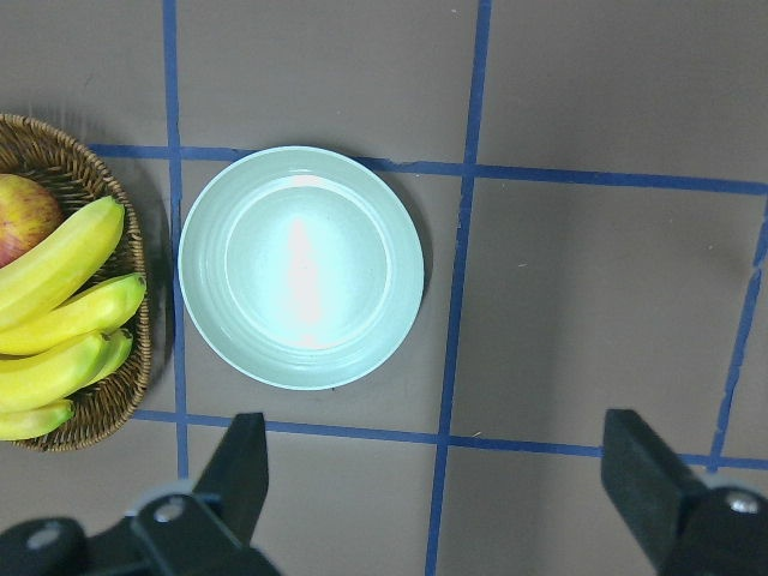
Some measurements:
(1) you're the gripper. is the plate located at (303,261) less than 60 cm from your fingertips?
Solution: Yes
